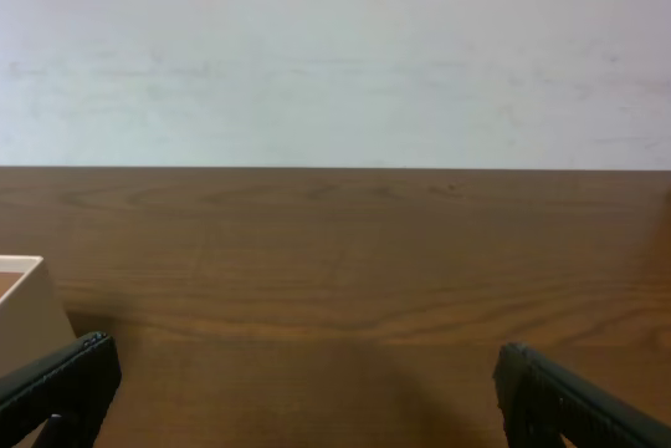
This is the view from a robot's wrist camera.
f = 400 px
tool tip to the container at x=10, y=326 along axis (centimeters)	10
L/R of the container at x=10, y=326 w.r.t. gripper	left
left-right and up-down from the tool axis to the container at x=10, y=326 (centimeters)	left 16, then down 7
